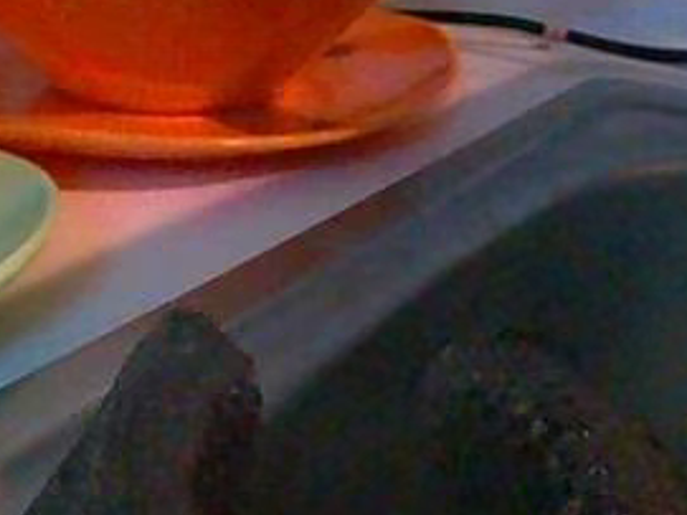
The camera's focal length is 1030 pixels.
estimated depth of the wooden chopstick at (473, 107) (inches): not found
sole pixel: not in this picture
orange plate (x, y): (310, 102)
